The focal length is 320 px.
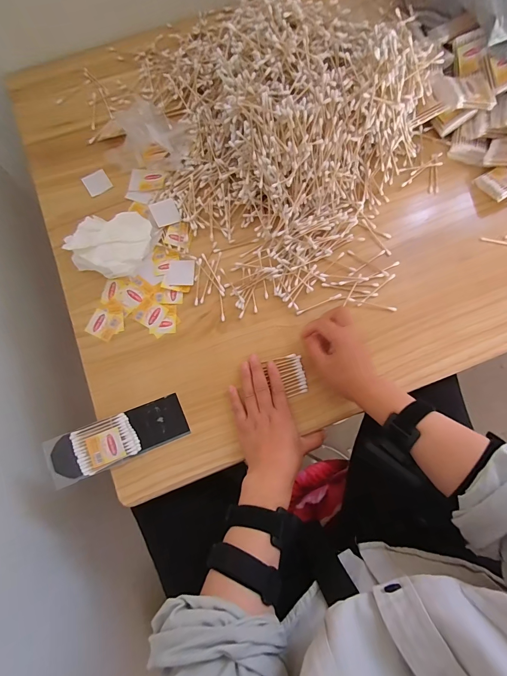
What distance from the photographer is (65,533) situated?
19.71 inches

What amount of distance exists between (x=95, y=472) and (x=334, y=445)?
67.5cm

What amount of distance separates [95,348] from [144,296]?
0.101 m

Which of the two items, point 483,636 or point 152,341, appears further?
point 152,341

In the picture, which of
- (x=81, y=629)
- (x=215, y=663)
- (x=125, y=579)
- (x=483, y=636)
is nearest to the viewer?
(x=483, y=636)

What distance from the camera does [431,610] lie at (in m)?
0.191

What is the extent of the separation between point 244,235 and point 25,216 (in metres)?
0.641

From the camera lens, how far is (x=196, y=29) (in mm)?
619

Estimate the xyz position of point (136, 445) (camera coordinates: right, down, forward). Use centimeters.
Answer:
(-15.5, 14.4, 41.8)

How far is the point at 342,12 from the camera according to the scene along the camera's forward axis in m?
0.504

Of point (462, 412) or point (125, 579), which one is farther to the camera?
point (125, 579)

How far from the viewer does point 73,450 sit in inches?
16.10

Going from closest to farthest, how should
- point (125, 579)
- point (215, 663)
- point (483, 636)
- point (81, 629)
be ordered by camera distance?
1. point (483, 636)
2. point (215, 663)
3. point (81, 629)
4. point (125, 579)

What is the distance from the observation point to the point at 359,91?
470mm

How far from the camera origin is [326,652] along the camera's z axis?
19.5cm

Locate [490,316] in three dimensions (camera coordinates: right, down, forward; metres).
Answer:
(0.355, -0.031, 0.471)

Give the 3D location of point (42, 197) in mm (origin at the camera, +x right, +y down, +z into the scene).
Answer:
(-342, -226, 531)

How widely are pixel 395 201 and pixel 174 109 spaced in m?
0.411

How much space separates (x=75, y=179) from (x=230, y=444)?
501mm

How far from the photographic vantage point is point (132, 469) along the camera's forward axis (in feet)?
1.346

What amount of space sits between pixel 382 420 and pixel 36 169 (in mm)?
651

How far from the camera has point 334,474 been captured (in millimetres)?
479

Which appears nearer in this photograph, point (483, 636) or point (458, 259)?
point (483, 636)
